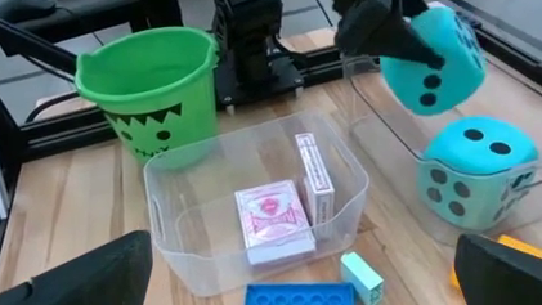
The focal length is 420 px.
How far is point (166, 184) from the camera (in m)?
0.473
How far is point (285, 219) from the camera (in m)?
0.430
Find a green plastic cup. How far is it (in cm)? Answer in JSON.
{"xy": [144, 77], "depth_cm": 56.5}
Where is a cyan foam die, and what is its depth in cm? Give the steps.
Position in the image: (430, 88)
Edge pixels: (399, 99), (470, 28)
Apparent size = √((470 − 399)² + (99 − 28)²) = 100 px
Physical size ≈ 10.3 cm
Distance = focal length × physical size ÷ apparent size = 420 × 10.3 ÷ 100 = 43.3 cm
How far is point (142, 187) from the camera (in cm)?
53.0
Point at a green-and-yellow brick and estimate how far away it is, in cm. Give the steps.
Position in the image: (359, 274)
Edge pixels: (343, 256), (380, 300)
Apparent size = √((380 − 343)² + (300 − 256)²) = 57 px
Physical size ≈ 5.1 cm
Distance = focal length × physical size ÷ apparent size = 420 × 5.1 ÷ 57 = 37.6 cm
